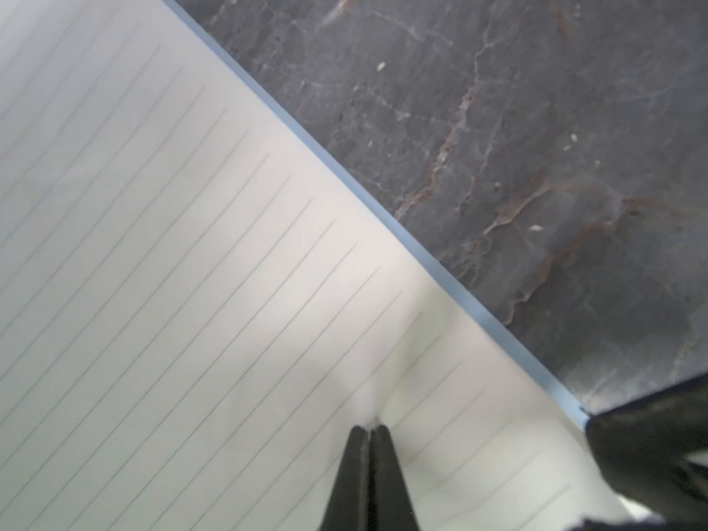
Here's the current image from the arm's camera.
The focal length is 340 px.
I want to point straight at the lined page located at (161, 309). In my camera view, up or down? up
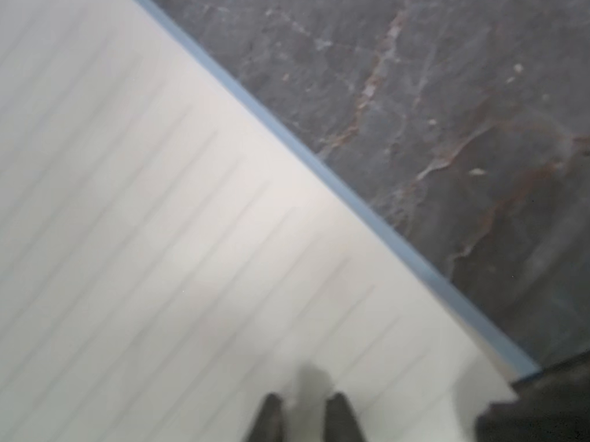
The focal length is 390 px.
I want to point straight at the lined page located at (57, 259). In my camera view, up or down? up
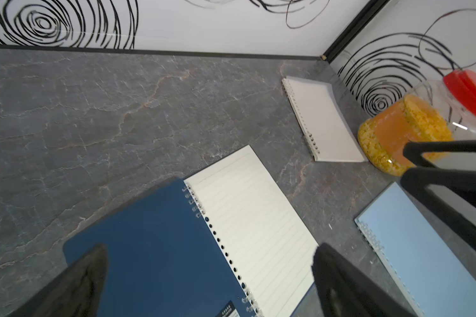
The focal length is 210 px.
I want to point straight at the dark navy notebook located at (171, 277). In my camera view, up or down? down
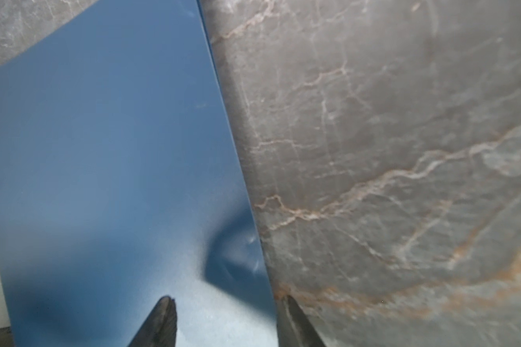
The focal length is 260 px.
I want to point straight at the navy notebook located at (117, 203). In my camera view, up or down? up
